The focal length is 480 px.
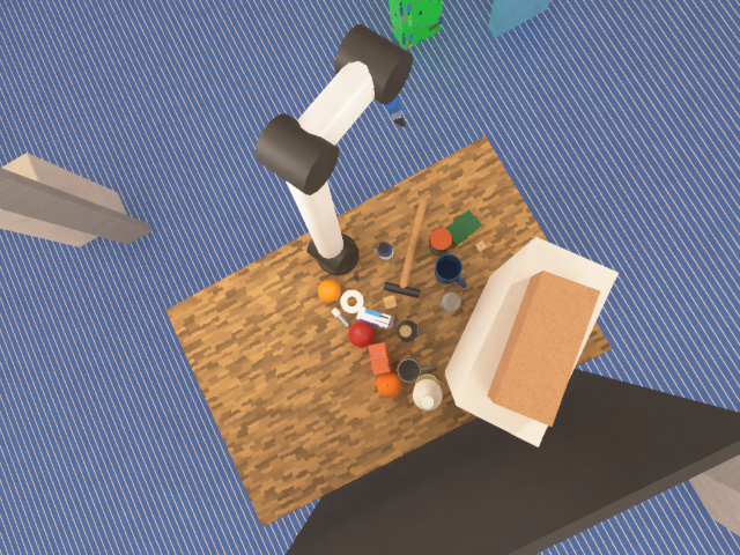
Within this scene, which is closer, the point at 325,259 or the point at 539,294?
the point at 539,294

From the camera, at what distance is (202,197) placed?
2.50 meters

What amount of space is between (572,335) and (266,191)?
198.0 cm

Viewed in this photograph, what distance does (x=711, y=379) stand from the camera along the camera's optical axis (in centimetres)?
211.9

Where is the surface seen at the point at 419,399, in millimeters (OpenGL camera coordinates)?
(124, -308, -1214)

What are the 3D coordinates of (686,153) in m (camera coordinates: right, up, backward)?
(1.470, 0.578, -2.234)

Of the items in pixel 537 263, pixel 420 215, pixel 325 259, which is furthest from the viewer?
pixel 420 215

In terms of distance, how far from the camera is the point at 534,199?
2294mm

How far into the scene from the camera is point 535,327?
760 millimetres

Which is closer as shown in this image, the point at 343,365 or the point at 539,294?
the point at 539,294

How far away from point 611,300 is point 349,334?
55.43 inches

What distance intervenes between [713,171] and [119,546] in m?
3.34

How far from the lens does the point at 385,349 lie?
1.37 meters

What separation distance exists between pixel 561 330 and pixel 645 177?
1869 mm

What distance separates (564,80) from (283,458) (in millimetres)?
2123

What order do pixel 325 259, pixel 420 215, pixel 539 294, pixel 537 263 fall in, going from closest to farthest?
1. pixel 539 294
2. pixel 537 263
3. pixel 325 259
4. pixel 420 215

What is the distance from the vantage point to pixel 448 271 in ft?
4.79

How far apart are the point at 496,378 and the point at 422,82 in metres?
1.98

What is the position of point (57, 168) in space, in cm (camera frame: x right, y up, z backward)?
(-138.7, 48.4, -213.1)

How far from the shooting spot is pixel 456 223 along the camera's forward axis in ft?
4.73

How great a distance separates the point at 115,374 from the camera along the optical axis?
2453mm

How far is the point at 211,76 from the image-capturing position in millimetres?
2566
